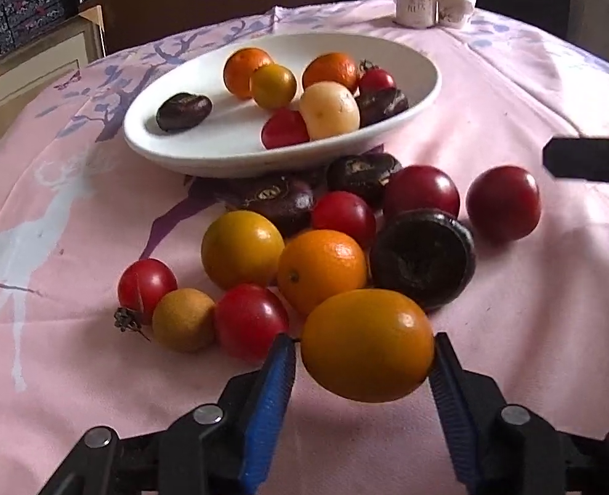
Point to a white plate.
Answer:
(218,153)

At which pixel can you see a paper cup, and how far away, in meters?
(457, 2), 0.465 meters

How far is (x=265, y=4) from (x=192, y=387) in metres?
1.275

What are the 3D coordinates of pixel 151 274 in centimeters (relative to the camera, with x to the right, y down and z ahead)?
(-6.9, 1.2, 15.9)

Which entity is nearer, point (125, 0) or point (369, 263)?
point (369, 263)

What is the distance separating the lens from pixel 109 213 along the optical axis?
0.772 feet

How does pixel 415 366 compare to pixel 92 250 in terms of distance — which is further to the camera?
pixel 92 250

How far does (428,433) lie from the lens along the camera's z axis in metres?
0.117

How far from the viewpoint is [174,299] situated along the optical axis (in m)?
0.147

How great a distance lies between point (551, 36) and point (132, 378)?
676 mm

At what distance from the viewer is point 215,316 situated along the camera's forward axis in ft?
0.468

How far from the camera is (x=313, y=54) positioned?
36.2cm

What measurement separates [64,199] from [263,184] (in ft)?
0.580

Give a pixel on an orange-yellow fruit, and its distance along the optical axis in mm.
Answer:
[369, 344], 100 mm

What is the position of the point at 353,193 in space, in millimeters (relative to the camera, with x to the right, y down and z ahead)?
(25, -28, 195)

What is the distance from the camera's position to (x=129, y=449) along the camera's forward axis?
2.79 inches

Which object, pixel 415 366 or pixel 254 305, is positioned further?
pixel 254 305

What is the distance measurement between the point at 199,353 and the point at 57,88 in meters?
0.642

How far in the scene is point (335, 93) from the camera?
0.222 m

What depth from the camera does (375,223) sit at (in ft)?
0.591
